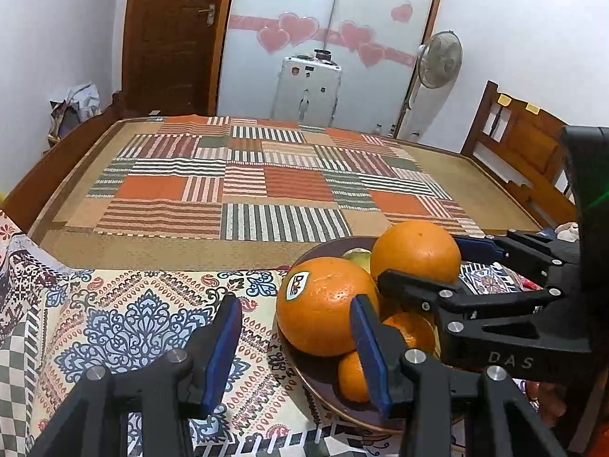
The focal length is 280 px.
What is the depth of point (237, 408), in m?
0.155
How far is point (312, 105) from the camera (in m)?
1.596
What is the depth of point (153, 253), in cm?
48.3
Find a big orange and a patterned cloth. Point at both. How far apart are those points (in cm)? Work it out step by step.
Big orange: pixel (318, 289), depth ≈ 15.9 cm
Patterned cloth: pixel (228, 178), depth ≈ 73.6 cm
Difference across the image ≈ 26.0 cm
Depth difference = 73.6 − 15.9 = 57.7 cm
Distance = √(difference across the image² + depth difference²) = √(26.0² + 57.7²) = 63.3 cm
